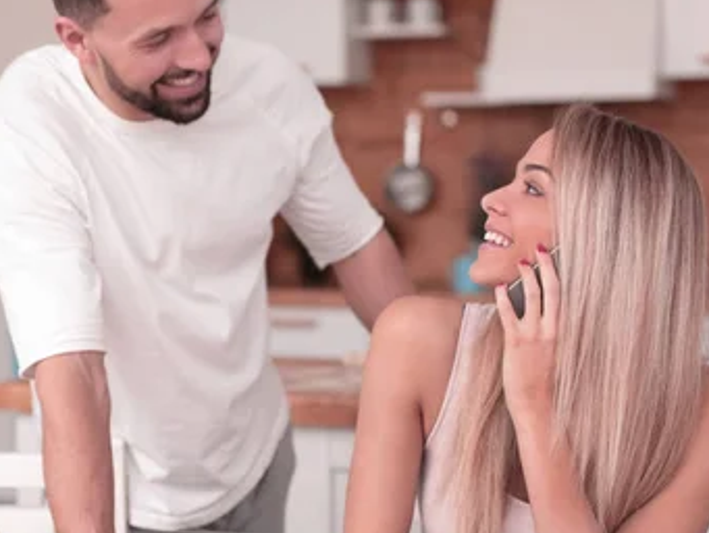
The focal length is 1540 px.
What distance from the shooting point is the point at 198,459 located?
2268mm

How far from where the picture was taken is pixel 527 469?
5.77 ft

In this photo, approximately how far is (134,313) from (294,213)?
39cm

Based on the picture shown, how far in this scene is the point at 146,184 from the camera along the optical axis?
220cm

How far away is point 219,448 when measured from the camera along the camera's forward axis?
7.52 feet

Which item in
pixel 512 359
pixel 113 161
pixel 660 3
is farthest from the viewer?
pixel 660 3

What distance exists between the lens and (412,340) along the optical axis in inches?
75.1

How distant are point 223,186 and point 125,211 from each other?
0.52 feet

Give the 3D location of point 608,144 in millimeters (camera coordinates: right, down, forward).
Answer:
(292, -140, 1800)

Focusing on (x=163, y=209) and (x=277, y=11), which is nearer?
(x=163, y=209)

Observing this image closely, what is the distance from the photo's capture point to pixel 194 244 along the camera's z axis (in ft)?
7.33

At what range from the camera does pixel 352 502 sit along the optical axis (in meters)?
1.88

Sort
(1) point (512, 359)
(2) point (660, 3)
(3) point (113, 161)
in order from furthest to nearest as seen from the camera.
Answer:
(2) point (660, 3)
(3) point (113, 161)
(1) point (512, 359)

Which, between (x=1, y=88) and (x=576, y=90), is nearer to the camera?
(x=1, y=88)

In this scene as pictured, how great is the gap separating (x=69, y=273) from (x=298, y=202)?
552mm

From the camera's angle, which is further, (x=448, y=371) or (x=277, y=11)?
(x=277, y=11)

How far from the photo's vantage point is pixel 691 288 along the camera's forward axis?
181 cm

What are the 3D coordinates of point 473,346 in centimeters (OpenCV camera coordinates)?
(15, 10, 191)

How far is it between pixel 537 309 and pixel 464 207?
3564 millimetres

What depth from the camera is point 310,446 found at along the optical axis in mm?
2942

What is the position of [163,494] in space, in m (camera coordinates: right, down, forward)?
(-0.28, 0.34, 2.26)

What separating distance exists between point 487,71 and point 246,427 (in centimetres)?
278

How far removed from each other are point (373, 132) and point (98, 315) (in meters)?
3.47
